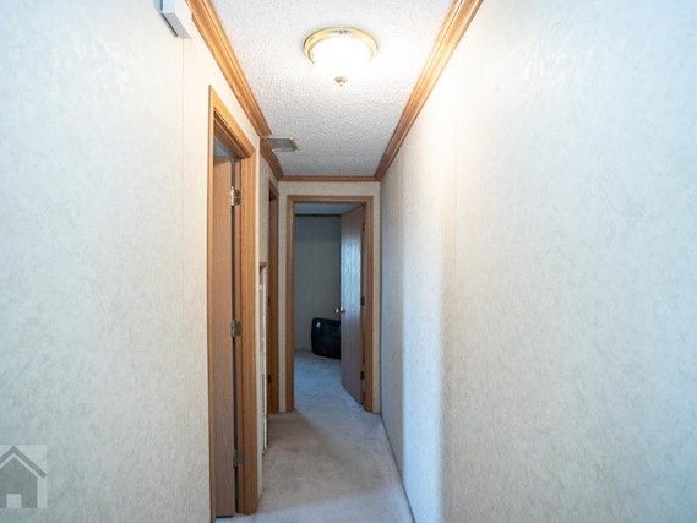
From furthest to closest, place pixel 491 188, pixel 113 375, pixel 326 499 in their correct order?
pixel 326 499
pixel 491 188
pixel 113 375

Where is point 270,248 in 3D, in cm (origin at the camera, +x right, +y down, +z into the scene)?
(-77, -13, 389)

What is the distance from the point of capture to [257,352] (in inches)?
102

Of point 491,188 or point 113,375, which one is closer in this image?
point 113,375

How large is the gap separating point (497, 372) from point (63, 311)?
40.2 inches

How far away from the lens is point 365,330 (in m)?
4.16

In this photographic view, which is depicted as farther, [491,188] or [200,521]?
[200,521]

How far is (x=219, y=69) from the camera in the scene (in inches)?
64.9

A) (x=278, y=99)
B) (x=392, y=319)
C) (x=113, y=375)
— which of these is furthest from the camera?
(x=392, y=319)

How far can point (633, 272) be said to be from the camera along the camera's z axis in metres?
0.58

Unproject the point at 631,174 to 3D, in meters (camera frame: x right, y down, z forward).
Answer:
(0.42, -0.13, 0.58)

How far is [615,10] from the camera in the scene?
2.02 ft

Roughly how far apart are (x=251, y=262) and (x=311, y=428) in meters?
2.02

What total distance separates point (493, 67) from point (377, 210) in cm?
300

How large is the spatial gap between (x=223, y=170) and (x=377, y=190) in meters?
2.09

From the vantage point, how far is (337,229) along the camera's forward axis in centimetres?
687

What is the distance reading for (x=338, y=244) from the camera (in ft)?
22.7

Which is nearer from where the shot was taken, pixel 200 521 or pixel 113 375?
pixel 113 375

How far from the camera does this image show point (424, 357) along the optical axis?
6.60 feet

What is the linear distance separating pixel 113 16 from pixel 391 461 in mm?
3160

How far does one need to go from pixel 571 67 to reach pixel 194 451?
151 cm

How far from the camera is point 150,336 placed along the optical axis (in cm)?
101

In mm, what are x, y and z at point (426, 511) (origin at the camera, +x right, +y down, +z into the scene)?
(390, 1243, 1953)
